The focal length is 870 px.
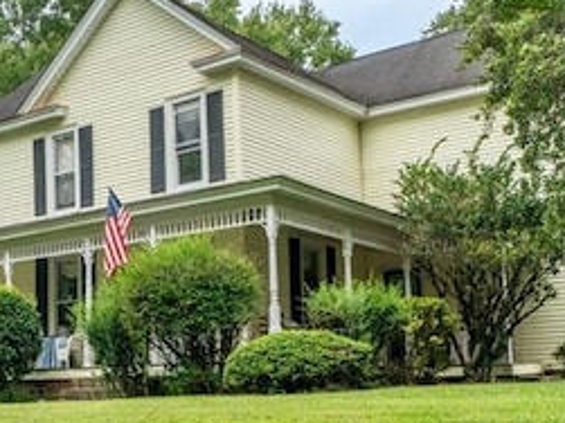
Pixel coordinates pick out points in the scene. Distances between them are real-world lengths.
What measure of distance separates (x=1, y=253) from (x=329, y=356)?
8803mm

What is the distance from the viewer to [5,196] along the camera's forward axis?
64.2ft

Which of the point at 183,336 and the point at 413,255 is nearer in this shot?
the point at 183,336

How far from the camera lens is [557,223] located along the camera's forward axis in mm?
13038

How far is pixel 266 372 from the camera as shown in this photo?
11120 mm

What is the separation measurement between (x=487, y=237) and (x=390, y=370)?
2.67 meters

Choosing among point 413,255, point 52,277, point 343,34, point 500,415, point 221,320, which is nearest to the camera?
point 500,415

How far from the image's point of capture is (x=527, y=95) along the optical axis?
1239 cm

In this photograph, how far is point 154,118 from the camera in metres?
17.5

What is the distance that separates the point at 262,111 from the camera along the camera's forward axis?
16868mm

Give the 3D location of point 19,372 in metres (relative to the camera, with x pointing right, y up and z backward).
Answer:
(-4.41, -2.70, -14.12)

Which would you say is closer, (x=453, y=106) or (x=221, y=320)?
(x=221, y=320)

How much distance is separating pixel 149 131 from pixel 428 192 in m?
5.77

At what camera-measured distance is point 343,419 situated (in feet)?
22.9

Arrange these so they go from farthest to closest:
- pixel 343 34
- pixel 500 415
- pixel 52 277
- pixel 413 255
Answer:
pixel 343 34 > pixel 52 277 > pixel 413 255 > pixel 500 415

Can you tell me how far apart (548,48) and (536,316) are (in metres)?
6.97

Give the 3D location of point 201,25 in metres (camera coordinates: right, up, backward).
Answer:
(-1.59, 3.57, -17.09)

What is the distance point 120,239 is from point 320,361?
14.6ft

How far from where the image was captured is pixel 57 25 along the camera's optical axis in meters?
28.5

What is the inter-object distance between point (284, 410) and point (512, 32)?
6.56 meters

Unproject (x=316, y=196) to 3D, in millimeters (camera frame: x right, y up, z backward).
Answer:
(507, 227, -14430)

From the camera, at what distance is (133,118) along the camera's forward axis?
58.5 ft

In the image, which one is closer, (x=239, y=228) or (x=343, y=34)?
(x=239, y=228)
